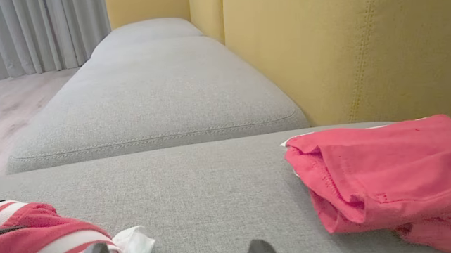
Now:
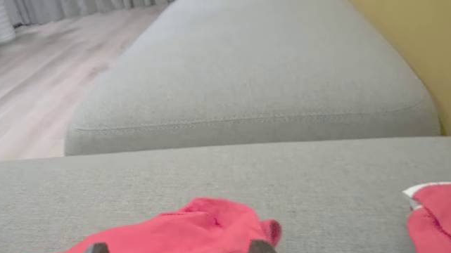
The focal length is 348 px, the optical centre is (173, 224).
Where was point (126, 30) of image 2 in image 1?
[41, 91]
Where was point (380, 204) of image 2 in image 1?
[270, 160]
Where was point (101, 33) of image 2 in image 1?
[16, 95]
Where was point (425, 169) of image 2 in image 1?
hidden
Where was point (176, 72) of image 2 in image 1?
[103, 107]
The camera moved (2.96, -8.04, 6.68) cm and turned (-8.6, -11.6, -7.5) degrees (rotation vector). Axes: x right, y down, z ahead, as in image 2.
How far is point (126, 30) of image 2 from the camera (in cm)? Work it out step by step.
Match in image 1: (41, 91)
Lens distortion: small
With the camera's turn undone = (41, 91) rotated by (8.6, 11.6, 7.5) degrees = (132, 23)
Shift in y = 23 − 30 = -7 px, too small to triangulate
Estimated depth ≈ 246.7 cm
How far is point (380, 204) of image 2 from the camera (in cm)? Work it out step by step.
Match in image 1: (270, 160)
Lens distortion: small
With the camera's turn undone = (270, 160) rotated by (8.6, 11.6, 7.5) degrees = (370, 116)
Shift in y = 116 − 204 = -88 px
Pixels from centre = 116 − 224 = -108 px
Depth = (focal length × move down − pixels from centre × move ahead) ÷ shift = (348 × (-8.04) − (-108) × 6.68) ÷ (-88) = (-2797.92 − (-721.44)) ÷ (-88) = -2076.48 ÷ (-88) = 23.6 cm
